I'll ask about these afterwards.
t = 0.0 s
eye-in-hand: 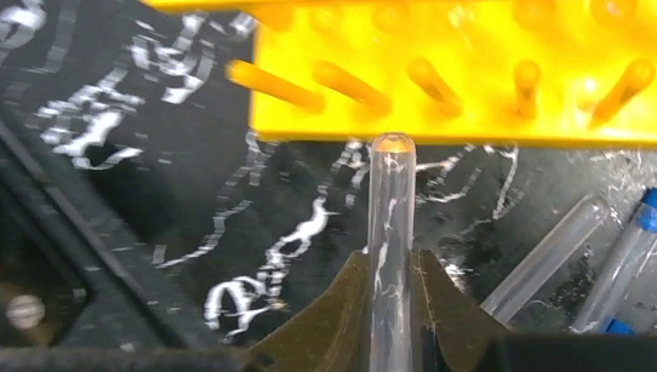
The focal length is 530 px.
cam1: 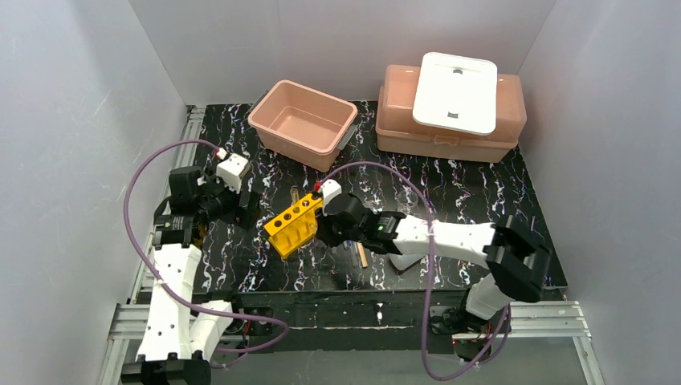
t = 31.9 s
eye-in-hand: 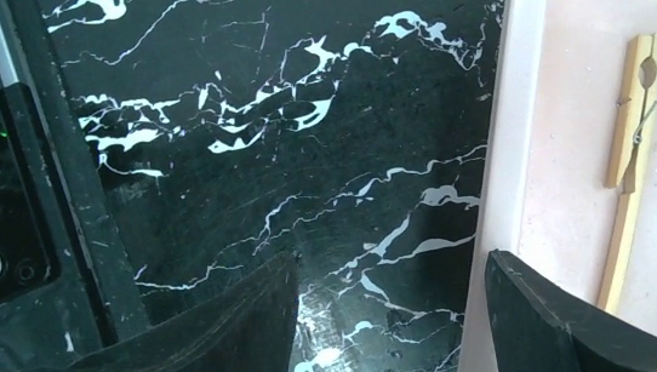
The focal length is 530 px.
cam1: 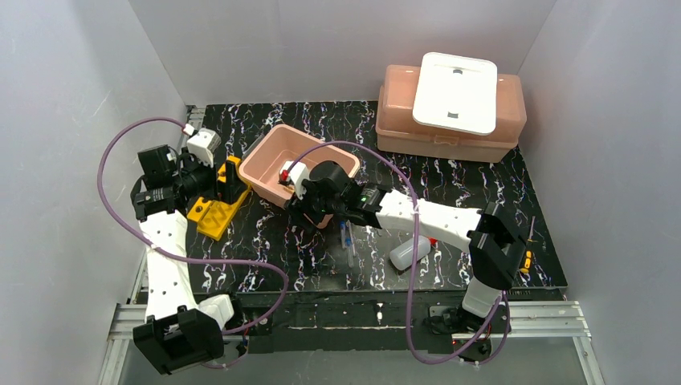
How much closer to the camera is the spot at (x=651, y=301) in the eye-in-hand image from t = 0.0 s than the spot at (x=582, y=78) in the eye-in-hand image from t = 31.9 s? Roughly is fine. 88 millimetres
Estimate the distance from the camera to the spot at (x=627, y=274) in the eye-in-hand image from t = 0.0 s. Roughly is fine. 203 millimetres
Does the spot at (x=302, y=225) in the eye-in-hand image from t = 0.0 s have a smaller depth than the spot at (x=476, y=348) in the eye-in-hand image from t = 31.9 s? No
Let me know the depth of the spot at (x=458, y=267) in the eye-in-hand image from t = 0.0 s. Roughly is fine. 236 millimetres
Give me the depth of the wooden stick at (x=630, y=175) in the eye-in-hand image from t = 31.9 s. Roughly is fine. 274 millimetres
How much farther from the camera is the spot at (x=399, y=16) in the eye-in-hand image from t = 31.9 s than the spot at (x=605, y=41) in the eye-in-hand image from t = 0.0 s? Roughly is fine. 113 millimetres
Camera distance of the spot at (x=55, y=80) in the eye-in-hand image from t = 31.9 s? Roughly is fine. 354 millimetres
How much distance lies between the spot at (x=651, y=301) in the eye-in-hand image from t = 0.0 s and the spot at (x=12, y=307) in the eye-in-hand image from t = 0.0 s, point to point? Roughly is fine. 347 millimetres
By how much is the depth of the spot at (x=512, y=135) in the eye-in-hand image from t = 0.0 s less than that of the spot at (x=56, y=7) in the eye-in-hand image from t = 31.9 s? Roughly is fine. 142 millimetres
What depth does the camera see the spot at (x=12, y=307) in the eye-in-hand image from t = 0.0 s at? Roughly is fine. 336 millimetres
